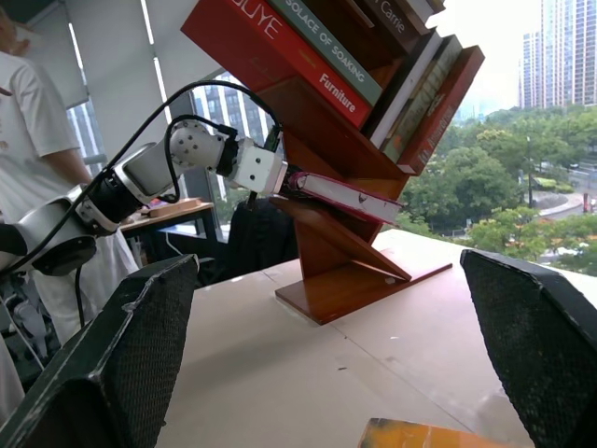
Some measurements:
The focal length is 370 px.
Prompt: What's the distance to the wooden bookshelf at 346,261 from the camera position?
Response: 0.672m

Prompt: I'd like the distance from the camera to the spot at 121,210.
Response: 0.430m

